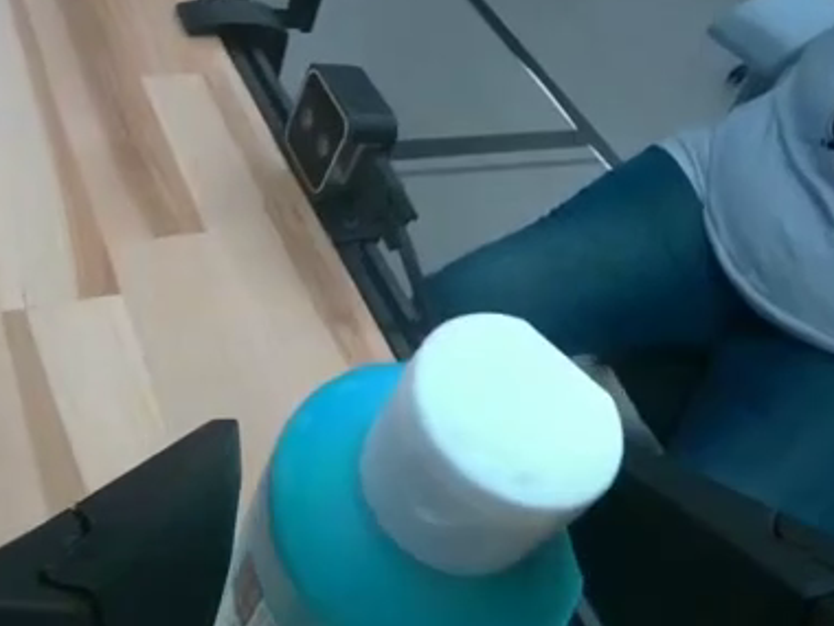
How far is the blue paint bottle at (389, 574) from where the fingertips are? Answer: roughly 2.2 centimeters
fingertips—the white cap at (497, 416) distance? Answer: 2.9 centimeters.
